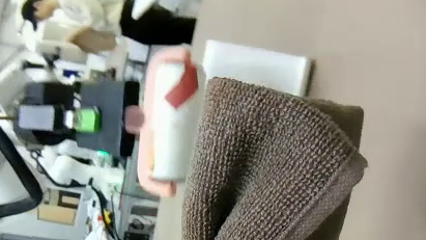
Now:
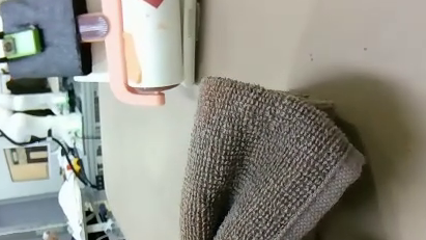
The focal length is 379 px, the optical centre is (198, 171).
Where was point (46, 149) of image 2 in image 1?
[79, 196]
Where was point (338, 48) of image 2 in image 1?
[418, 137]
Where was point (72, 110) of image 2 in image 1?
[114, 165]
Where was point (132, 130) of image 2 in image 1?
hidden
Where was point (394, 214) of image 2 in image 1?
out of view
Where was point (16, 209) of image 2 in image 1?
out of view
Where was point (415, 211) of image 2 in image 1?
out of view
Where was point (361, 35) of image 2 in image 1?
out of view
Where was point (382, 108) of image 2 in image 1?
out of view
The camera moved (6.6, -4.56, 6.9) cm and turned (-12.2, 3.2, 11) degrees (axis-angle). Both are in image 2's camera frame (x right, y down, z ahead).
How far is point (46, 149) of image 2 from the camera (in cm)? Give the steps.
Same point in image 1: (79, 196)
Lens distortion: too large to triangulate
Depth by eye ≈ 273.9 cm
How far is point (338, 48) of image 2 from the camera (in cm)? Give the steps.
Same point in image 1: (418, 137)
Lens distortion: too large to triangulate
Depth by eye ≈ 16.5 cm
